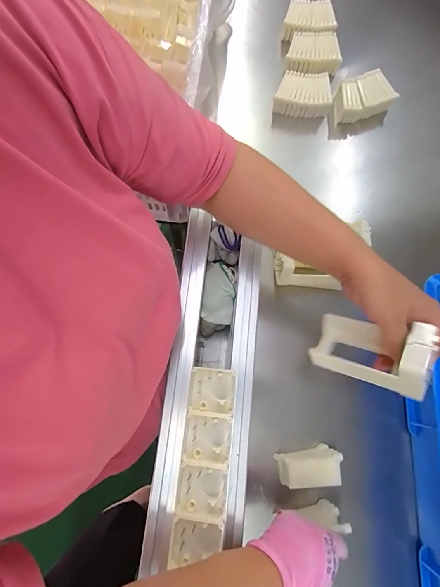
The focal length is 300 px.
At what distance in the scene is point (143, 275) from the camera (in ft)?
0.84

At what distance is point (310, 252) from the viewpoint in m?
0.31

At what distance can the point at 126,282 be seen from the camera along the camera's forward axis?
0.797 ft

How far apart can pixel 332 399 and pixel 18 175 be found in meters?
0.64

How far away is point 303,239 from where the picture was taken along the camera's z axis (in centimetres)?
30.2

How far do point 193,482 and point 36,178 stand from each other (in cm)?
32.4

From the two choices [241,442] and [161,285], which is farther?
[241,442]

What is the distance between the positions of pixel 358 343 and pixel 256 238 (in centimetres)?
15.6

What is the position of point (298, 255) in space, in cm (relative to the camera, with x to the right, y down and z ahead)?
(8.3, -4.0, 32.2)

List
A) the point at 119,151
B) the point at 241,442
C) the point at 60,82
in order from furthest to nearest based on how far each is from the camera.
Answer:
1. the point at 241,442
2. the point at 119,151
3. the point at 60,82

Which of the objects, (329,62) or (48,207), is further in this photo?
(329,62)

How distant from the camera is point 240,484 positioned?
336mm

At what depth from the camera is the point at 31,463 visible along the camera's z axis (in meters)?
0.18

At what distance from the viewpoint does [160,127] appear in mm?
238

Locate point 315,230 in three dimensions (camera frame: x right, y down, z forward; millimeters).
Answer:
(91, -60, 288)

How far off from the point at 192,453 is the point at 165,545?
9.1 cm

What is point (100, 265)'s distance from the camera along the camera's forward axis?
223 millimetres

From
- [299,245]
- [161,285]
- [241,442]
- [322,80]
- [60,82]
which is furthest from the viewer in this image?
[322,80]

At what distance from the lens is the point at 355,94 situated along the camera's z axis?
0.63 metres

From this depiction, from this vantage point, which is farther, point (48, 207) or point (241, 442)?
point (241, 442)

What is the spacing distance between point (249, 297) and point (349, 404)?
365 millimetres

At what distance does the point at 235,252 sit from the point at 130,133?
0.23 m

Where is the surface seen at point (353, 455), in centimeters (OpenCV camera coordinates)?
(25.1, 30.4, 57.3)
